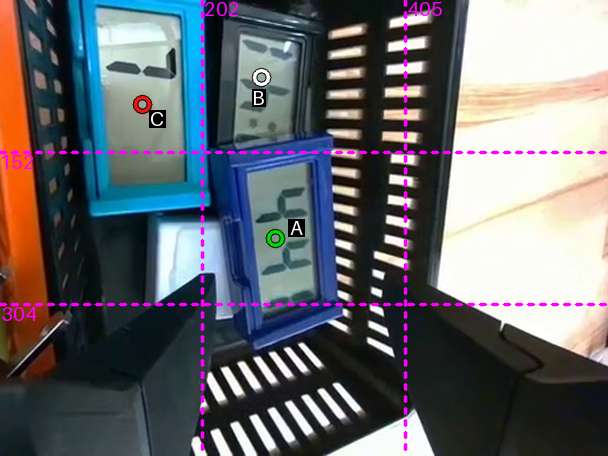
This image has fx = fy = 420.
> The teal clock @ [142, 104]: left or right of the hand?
left
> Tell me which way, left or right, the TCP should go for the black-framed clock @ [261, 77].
left
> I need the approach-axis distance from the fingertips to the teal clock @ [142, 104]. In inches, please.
0.9
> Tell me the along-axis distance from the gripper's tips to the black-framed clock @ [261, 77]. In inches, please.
1.9
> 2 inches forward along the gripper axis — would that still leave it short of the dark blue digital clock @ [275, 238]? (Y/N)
N
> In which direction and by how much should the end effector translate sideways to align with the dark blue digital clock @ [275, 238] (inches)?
left by 0.4
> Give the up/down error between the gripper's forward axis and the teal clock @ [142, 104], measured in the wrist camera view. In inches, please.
up by 1.9
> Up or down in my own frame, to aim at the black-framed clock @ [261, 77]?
up
